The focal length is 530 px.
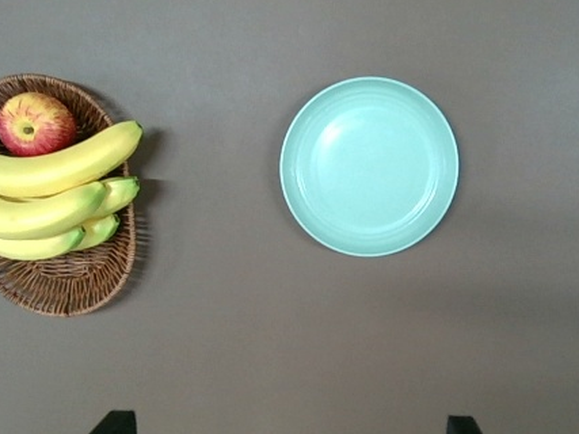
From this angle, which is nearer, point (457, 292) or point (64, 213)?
point (64, 213)

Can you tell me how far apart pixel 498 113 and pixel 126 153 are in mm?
411

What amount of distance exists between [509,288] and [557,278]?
0.193ft

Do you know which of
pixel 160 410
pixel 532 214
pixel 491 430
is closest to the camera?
pixel 532 214

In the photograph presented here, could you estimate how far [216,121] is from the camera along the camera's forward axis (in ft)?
2.040

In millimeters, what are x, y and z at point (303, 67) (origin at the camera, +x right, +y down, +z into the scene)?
(16, -168, 601)

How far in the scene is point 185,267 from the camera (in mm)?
654

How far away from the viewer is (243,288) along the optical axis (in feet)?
2.128

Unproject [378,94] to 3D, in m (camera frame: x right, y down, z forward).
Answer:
(0.100, -0.135, 0.584)

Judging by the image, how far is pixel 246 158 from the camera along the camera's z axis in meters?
0.624

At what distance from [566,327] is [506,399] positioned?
0.117 meters

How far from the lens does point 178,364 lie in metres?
0.675

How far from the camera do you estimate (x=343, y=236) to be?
0.610m

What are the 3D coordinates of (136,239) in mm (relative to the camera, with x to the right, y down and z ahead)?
(-186, 28, 655)

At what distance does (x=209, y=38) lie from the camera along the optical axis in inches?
23.92

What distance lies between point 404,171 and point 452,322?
0.636 ft

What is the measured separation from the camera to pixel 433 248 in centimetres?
61.4

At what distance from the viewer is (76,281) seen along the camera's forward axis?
2.171 feet

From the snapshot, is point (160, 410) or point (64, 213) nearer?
point (64, 213)

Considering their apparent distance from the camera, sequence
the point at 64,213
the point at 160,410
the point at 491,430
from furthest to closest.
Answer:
the point at 160,410 > the point at 491,430 > the point at 64,213

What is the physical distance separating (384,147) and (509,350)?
294 mm

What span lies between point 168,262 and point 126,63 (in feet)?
0.776

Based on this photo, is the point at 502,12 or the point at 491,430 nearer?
the point at 502,12
